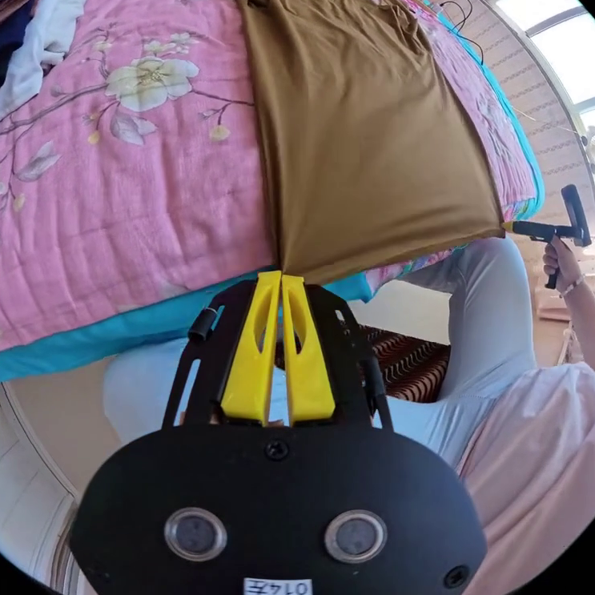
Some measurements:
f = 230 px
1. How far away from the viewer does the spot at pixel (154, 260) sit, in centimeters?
15.9
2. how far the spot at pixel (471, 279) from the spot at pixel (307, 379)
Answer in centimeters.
49.3
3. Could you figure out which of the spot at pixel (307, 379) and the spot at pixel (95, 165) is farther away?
spot at pixel (95, 165)
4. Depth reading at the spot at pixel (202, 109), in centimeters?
14.9
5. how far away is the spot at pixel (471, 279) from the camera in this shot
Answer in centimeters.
39.8
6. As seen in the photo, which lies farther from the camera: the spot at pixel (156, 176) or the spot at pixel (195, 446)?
spot at pixel (156, 176)
